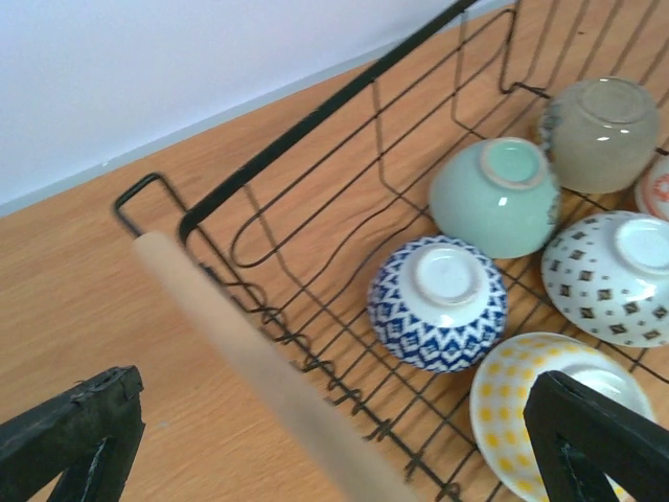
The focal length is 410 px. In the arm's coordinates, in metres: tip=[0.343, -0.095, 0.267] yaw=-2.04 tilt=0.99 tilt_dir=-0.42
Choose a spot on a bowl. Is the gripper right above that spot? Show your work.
Bowl: at (437, 293)
Going straight down, the gripper lands at: (348, 430)
Error right in the picture ≈ 0.061 m
Error up in the picture ≈ 0.106 m
Picture right, in the arm's axes = (cos(yaw), sin(yaw)) = (cos(-2.04), sin(-2.04)) = (-0.452, -0.892)
Picture up, in the arm's axes = (-sin(yaw), cos(yaw)) = (0.892, -0.452)
Move = error right × picture right + error up × picture up = 0.061 × (-0.452, -0.892) + 0.106 × (0.892, -0.452) = (0.067, -0.102) m
Goal = tip + move = (0.343, -0.095) + (0.067, -0.102) = (0.410, -0.197) m
Distance to move = √(0.067² + (-0.102)²) = 0.122 m
Lined up (within 0.02 m)? 0.122 ≥ 0.02, so no
